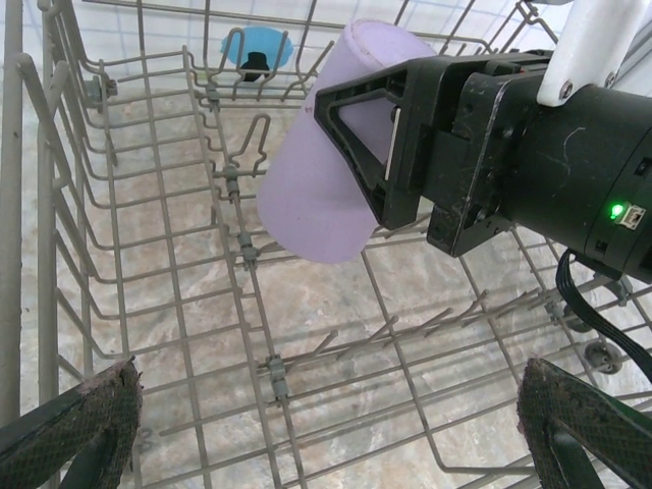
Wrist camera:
Along the tool's pointing axis, how far past the tip is the dish rack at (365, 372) in metres? Digits only.
0.199

What lateral correction lines the TCP up with the dish rack in metres? Digits only. Positive means right.
0.034

